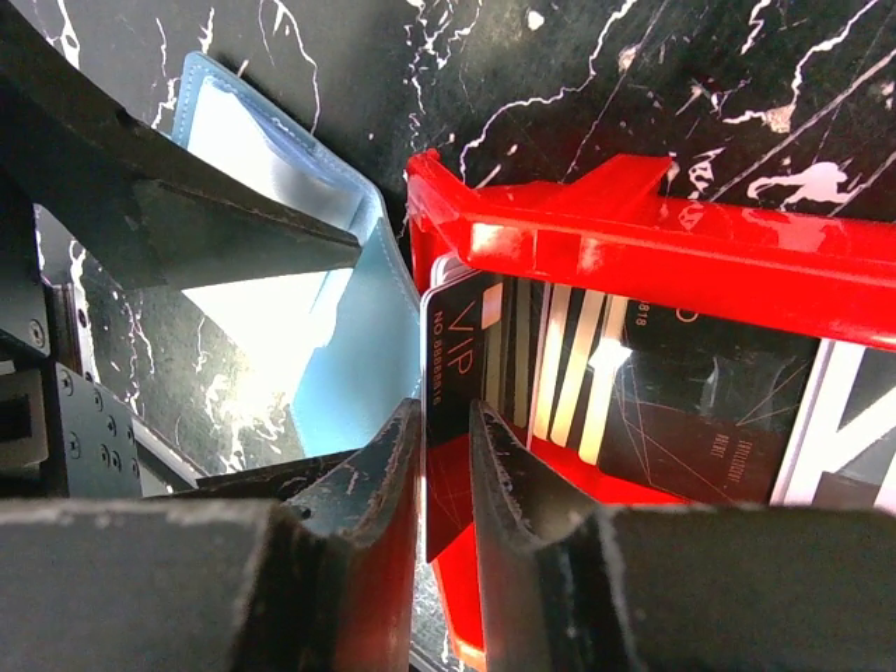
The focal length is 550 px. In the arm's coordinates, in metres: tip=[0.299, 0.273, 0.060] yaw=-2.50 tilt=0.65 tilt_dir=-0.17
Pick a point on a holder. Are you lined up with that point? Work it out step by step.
Holder: pixel (371, 352)
Going straight down, the gripper lands at: (447, 413)
Offset right in the picture ≈ -0.043 m
Offset up in the picture ≈ 0.000 m
Picture right, in the arm's axes = (cos(yaw), sin(yaw)) = (cos(-2.50), sin(-2.50)) = (-0.801, -0.598)
Picture up, in the arm's axes = (-sin(yaw), cos(yaw)) = (0.598, -0.801)
Move = offset right × picture right + offset up × picture up = -0.043 × (-0.801, -0.598) + 0.000 × (0.598, -0.801) = (0.034, 0.026) m
New position = tip + move = (0.299, 0.273) + (0.034, 0.026) = (0.333, 0.299) m
Length of the move = √(0.034² + 0.026²) = 0.043 m
Lined up (within 0.02 m)? 0.043 ≥ 0.02, so no
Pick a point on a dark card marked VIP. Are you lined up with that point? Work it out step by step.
Dark card marked VIP: pixel (455, 338)
Going straight down, the gripper lands at: (447, 413)
Offset right in the picture ≈ 0.007 m
Offset up in the picture ≈ 0.027 m
Picture right, in the arm's axes = (cos(yaw), sin(yaw)) = (cos(-2.50), sin(-2.50)) = (-0.801, -0.598)
Picture up, in the arm's axes = (-sin(yaw), cos(yaw)) = (0.598, -0.801)
Move = offset right × picture right + offset up × picture up = 0.007 × (-0.801, -0.598) + 0.027 × (0.598, -0.801) = (0.011, -0.026) m
New position = tip + move = (0.299, 0.273) + (0.011, -0.026) = (0.310, 0.247) m
Length of the move = √(0.011² + (-0.026)²) = 0.028 m
Lined up (within 0.02 m)? 0.028 ≥ 0.02, so no
